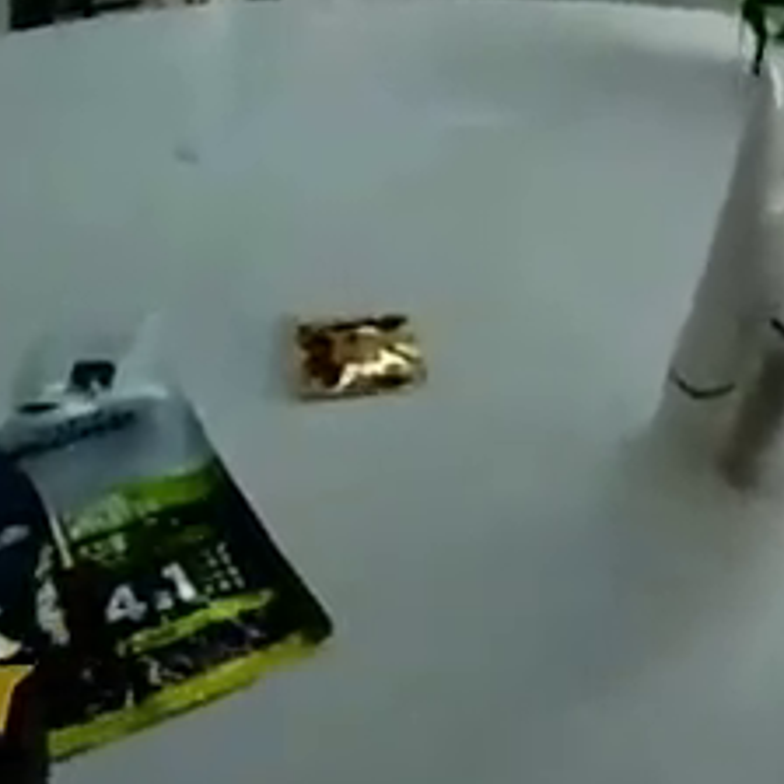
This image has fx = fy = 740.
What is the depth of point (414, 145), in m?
0.605
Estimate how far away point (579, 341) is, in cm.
39.8
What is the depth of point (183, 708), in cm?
20.6
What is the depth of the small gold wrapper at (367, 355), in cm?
37.0
